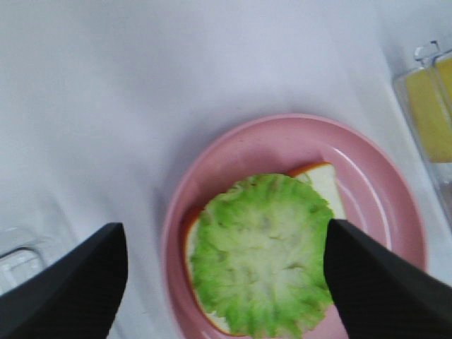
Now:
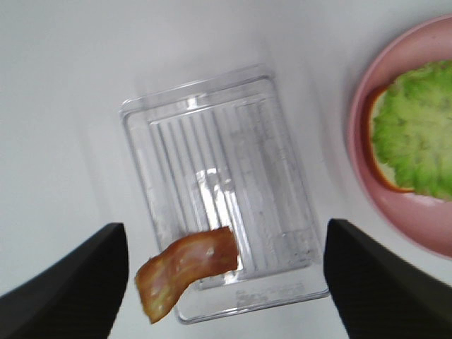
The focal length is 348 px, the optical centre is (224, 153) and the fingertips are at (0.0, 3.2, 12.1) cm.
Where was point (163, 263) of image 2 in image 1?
out of view
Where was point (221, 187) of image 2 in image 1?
out of view
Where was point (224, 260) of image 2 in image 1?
out of view
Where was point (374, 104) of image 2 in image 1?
[188, 238]
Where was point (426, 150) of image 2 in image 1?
[255, 283]
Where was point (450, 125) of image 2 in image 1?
[274, 246]
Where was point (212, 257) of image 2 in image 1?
out of view
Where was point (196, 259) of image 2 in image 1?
out of view
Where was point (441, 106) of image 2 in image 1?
[261, 227]
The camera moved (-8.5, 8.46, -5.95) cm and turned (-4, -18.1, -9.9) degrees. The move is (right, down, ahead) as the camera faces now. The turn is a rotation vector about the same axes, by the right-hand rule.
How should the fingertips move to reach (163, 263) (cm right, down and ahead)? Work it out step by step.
In image 1: out of view, so can't triangulate
Estimated depth ≈ 28.4 cm
Right of the camera = (x − centre x) × depth / focal length = (163 − 224) × 28.4 / 348 = -5.0 cm
Down from the camera = (y − centre y) × depth / focal length = (263 − 153) × 28.4 / 348 = 9.0 cm
Offset = (right, down, depth) − fingertips = (-5.0, 9.0, 28.4) − (0.0, 3.2, 12.1) = (-5.0, 5.8, 16.3) cm
Between the fingers? no
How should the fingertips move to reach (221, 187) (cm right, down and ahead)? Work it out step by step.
In image 1: out of view, so can't triangulate
Estimated depth ≈ 33.5 cm
Right of the camera = (x − centre x) × depth / focal length = (221 − 224) × 33.5 / 348 = -0.3 cm
Down from the camera = (y − centre y) × depth / focal length = (187 − 153) × 33.5 / 348 = 3.3 cm
Offset = (right, down, depth) − fingertips = (-0.3, 3.3, 33.5) − (0.0, 3.2, 12.1) = (-0.3, 0.1, 21.4) cm
Between the fingers? no
